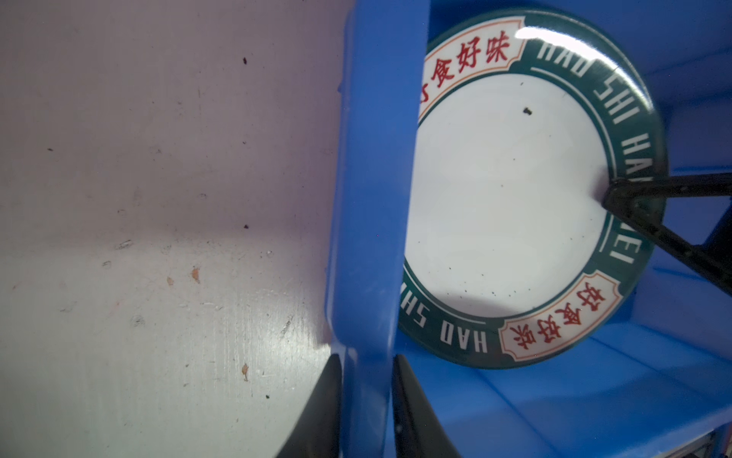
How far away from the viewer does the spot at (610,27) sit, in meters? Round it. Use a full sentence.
The distance from the camera to the spot at (610,27) is 0.16 meters.
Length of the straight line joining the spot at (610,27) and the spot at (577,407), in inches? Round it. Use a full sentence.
The Euclidean distance from the spot at (610,27) to the spot at (577,407) measures 8 inches.
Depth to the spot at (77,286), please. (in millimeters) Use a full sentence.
The camera is separated from the spot at (77,286) by 126 millimeters.
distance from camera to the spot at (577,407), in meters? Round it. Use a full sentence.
Measured from the camera, the spot at (577,407) is 0.15 meters away.
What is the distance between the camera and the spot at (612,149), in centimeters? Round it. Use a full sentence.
The range from the camera to the spot at (612,149) is 16 centimeters.
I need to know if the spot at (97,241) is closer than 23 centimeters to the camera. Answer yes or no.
Yes
